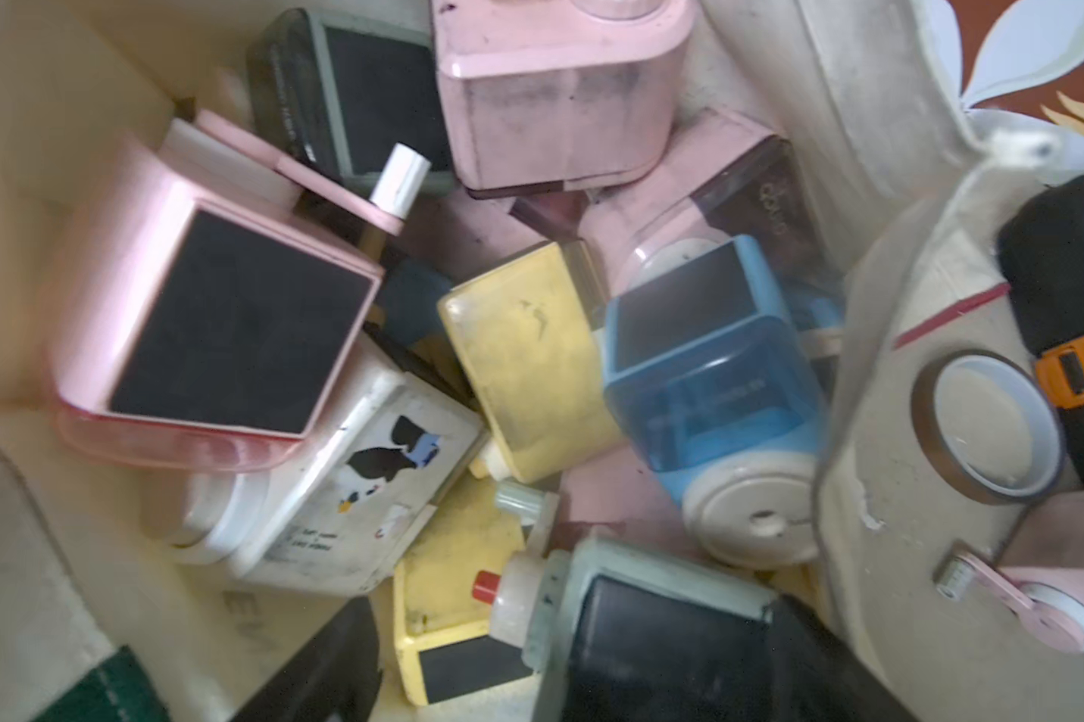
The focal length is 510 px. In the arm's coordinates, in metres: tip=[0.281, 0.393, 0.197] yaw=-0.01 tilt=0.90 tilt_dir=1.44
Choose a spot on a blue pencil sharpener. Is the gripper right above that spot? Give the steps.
Blue pencil sharpener: pixel (713, 393)
Where the gripper would land: (560, 619)
Offset right in the picture ≈ 0.042 m
Offset up in the picture ≈ 0.052 m
Picture right, in the arm's axes = (cos(yaw), sin(yaw)) = (cos(-0.01), sin(-0.01)) = (1.000, -0.010)
Picture up, in the arm's axes = (-sin(yaw), cos(yaw)) = (0.010, 1.000)
Move = offset right × picture right + offset up × picture up = 0.042 × (1.000, -0.010) + 0.052 × (0.010, 1.000) = (0.043, 0.052) m
Target = tip + move = (0.281, 0.393) + (0.043, 0.052) = (0.324, 0.445) m
Distance to move = √(0.043² + 0.052²) = 0.067 m
Lined up (within 0.02 m)? 0.067 ≥ 0.02, so no
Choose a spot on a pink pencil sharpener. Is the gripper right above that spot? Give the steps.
Pink pencil sharpener: pixel (561, 2)
Where the gripper would land: (560, 619)
Offset right in the picture ≈ -0.005 m
Offset up in the picture ≈ 0.160 m
Picture right, in the arm's axes = (cos(yaw), sin(yaw)) = (cos(-0.01), sin(-0.01)) = (1.000, -0.010)
Picture up, in the arm's axes = (-sin(yaw), cos(yaw)) = (0.010, 1.000)
Move = offset right × picture right + offset up × picture up = -0.005 × (1.000, -0.010) + 0.160 × (0.010, 1.000) = (-0.003, 0.160) m
Target = tip + move = (0.281, 0.393) + (-0.003, 0.160) = (0.278, 0.553) m
Distance to move = √((-0.003)² + 0.160²) = 0.160 m
Lined up (within 0.02 m)? 0.160 ≥ 0.02, so no
